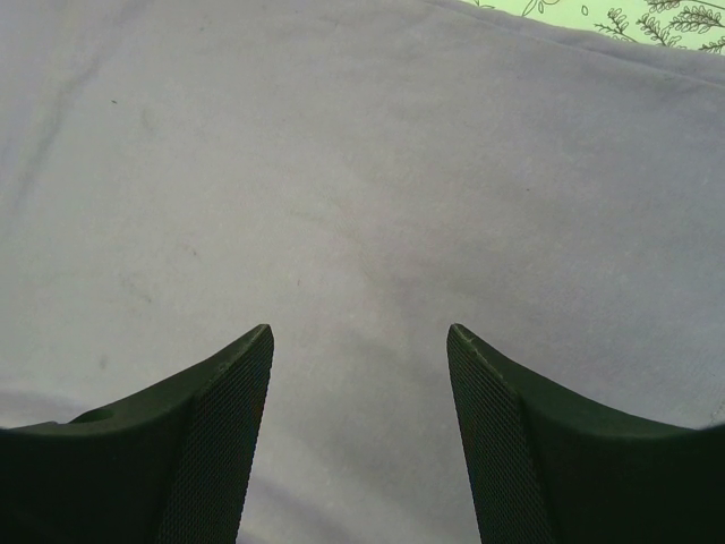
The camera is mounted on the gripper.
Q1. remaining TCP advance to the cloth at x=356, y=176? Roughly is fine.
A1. 108 millimetres.

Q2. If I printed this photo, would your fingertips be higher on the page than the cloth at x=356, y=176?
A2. No.

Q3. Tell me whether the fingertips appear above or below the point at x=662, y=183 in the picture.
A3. Below.

